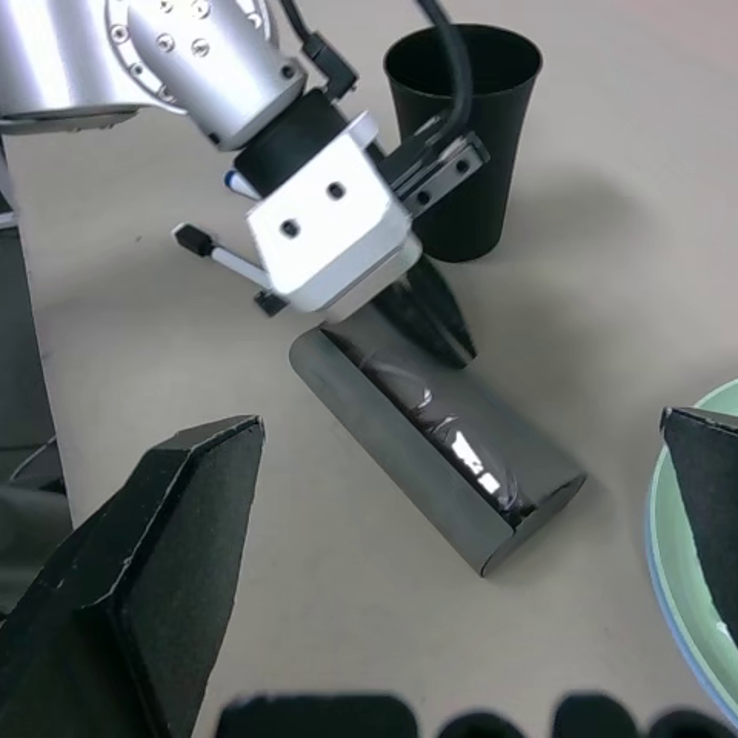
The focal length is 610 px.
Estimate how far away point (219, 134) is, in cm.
22.9
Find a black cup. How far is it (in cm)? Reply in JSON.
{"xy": [463, 125], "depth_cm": 22.6}
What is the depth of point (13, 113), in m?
0.23
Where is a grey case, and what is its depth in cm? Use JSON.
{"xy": [432, 446], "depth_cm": 27.7}
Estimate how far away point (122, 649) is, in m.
0.06
